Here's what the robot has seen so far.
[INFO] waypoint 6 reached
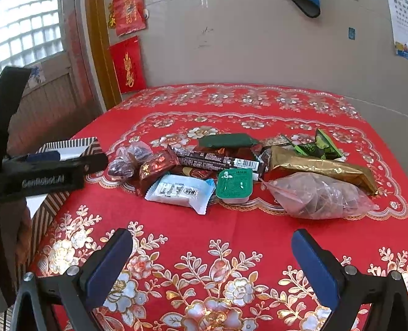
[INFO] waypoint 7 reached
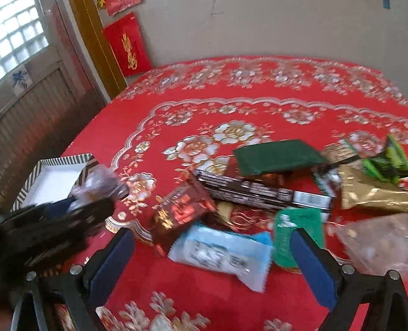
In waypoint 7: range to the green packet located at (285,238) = 13.8 cm
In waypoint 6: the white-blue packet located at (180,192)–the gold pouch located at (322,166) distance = 18.8 cm
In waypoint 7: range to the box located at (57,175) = 30.9 cm
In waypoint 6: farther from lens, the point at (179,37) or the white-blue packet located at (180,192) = the point at (179,37)
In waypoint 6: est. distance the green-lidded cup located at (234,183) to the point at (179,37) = 67.1 cm
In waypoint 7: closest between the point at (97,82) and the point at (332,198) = the point at (332,198)
